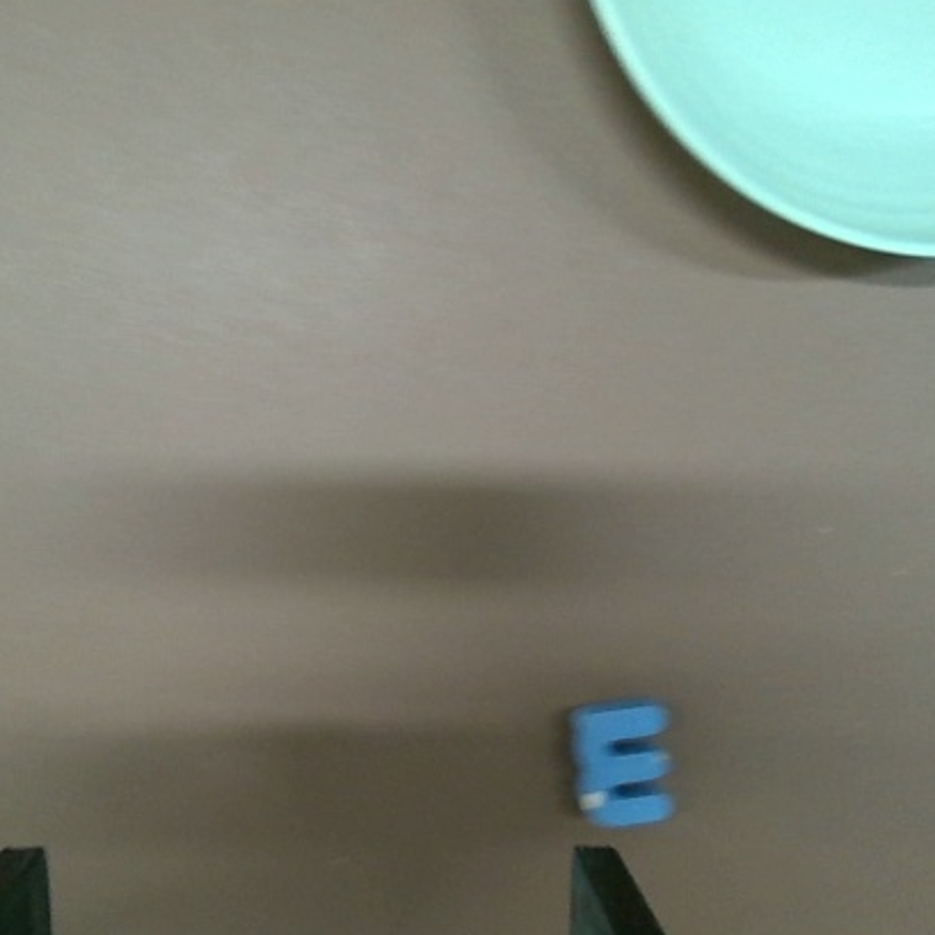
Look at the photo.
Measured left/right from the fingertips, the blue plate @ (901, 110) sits 14.9 centimetres to the right.
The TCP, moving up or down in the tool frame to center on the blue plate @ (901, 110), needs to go 16.5 centimetres up.
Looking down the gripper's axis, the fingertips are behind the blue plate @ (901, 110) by 7.9 centimetres.
